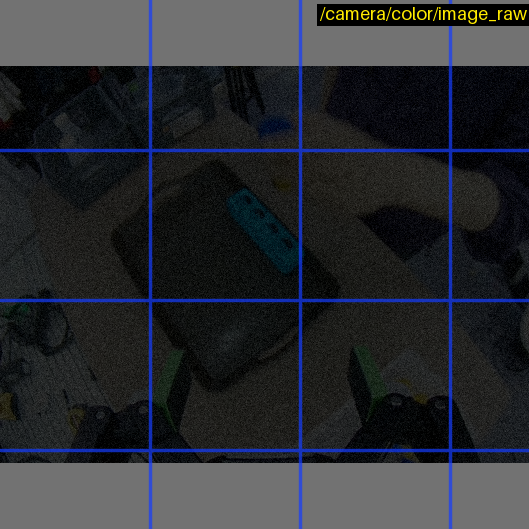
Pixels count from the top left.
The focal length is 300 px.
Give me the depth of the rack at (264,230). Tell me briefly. Estimated at 50.7 centimetres.
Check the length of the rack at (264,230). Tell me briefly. Maybe 17.8 centimetres.
